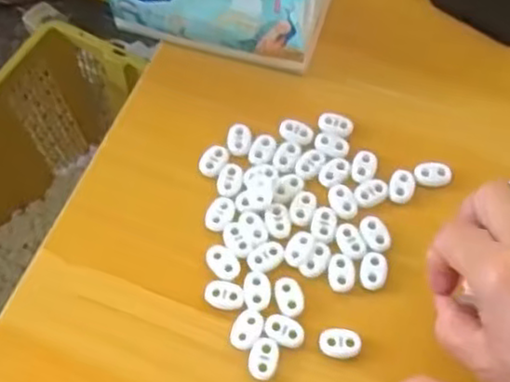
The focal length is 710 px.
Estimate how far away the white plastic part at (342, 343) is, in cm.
39.4
